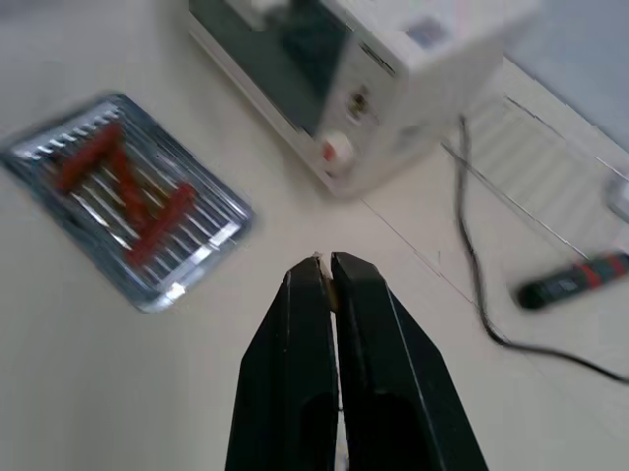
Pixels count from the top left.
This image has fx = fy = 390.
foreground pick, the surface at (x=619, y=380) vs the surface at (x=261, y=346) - The surface at (x=261, y=346).
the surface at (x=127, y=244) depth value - 0.348 m.
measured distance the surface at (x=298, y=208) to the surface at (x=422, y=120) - 0.153 m.
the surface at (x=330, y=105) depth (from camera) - 0.327 m.
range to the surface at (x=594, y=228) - 0.469 m.
